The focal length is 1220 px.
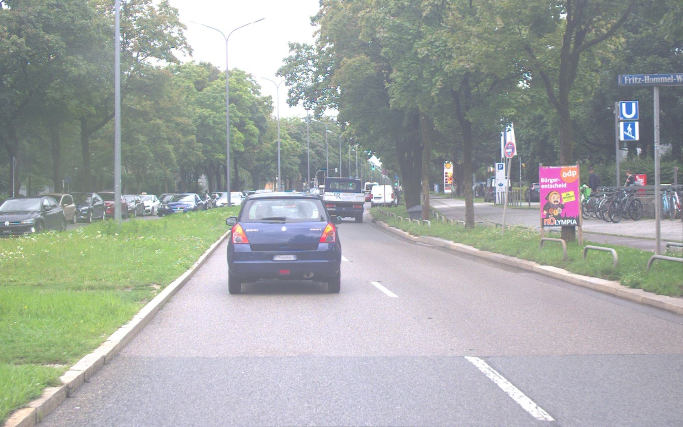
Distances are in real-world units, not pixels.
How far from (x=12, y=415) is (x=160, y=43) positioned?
69796mm

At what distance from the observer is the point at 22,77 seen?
59.9 meters

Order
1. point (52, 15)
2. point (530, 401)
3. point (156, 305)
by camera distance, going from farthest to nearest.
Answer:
point (52, 15) > point (156, 305) > point (530, 401)

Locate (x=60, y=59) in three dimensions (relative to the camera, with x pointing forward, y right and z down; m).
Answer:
(63.17, -14.43, -7.71)

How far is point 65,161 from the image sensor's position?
7125cm

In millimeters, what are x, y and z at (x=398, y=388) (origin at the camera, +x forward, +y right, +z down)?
(9482, 461, 1388)

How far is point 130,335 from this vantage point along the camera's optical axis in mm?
12086

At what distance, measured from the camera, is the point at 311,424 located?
8.08 metres

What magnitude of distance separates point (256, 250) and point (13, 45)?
142ft

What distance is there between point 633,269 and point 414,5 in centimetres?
1658

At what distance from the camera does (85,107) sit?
6909cm

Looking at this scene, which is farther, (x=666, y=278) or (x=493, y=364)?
(x=666, y=278)

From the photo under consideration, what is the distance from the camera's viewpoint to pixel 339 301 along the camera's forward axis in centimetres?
1704

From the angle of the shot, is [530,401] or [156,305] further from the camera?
[156,305]

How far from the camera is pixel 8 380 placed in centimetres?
820

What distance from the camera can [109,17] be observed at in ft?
205

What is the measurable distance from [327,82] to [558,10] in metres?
36.9

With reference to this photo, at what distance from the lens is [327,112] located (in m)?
60.5

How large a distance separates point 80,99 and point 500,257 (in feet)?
140

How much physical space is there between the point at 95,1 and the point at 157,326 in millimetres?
50544

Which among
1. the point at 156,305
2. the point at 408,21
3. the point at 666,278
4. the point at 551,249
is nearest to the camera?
the point at 156,305

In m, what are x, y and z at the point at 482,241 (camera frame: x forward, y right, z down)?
(30.94, 3.64, 0.80)

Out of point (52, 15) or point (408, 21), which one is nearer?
point (408, 21)
